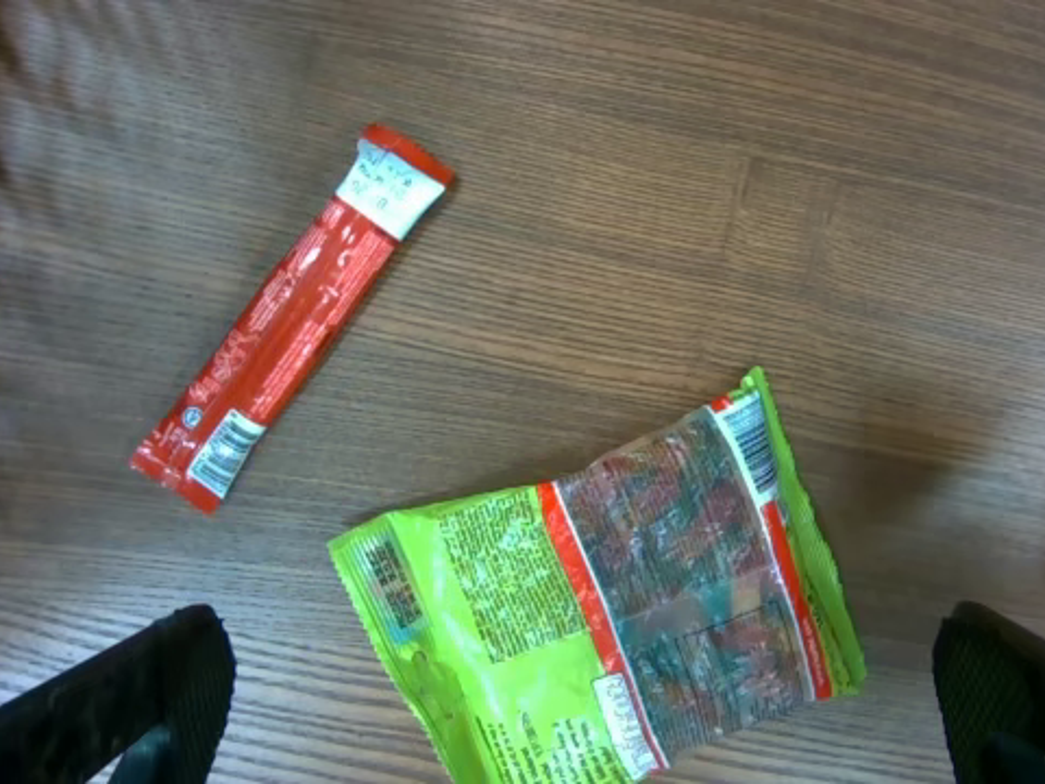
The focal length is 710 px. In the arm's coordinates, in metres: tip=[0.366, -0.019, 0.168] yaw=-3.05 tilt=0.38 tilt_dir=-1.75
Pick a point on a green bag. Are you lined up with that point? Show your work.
Green bag: at (601, 608)
Spot straight below the gripper: (534, 439)
Offset right in the image ≈ 0.024 m
Offset up in the image ≈ -0.061 m
Image right, in the arm's axes = (cos(yaw), sin(yaw)) = (cos(-3.05), sin(-3.05)) = (-0.996, -0.091)
Image up, in the arm's axes = (-sin(yaw), cos(yaw)) = (0.091, -0.996)
Move = offset right × image right + offset up × image up = 0.024 × (-0.996, -0.091) + (-0.061) × (0.091, -0.996) = (-0.029, 0.059) m
New position = tip + move = (0.366, -0.019) + (-0.029, 0.059) = (0.337, 0.040) m
Distance to move = √((-0.029)² + 0.059²) = 0.066 m
Lined up (within 0.02 m)? 0.066 ≥ 0.02, so no
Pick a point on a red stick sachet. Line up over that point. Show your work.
Red stick sachet: at (197, 447)
Spot straight below the gripper: (534, 439)
Offset right in the image ≈ -0.121 m
Offset up in the image ≈ -0.002 m
Image right, in the arm's axes = (cos(yaw), sin(yaw)) = (cos(-3.05), sin(-3.05)) = (-0.996, -0.091)
Image up, in the arm's axes = (-sin(yaw), cos(yaw)) = (0.091, -0.996)
Move = offset right × image right + offset up × image up = -0.121 × (-0.996, -0.091) + (-0.002) × (0.091, -0.996) = (0.120, 0.013) m
New position = tip + move = (0.366, -0.019) + (0.120, 0.013) = (0.486, -0.006) m
Distance to move = √(0.120² + 0.013²) = 0.121 m
Lined up before moving (within 0.02 m)? 0.121 ≥ 0.02, so no
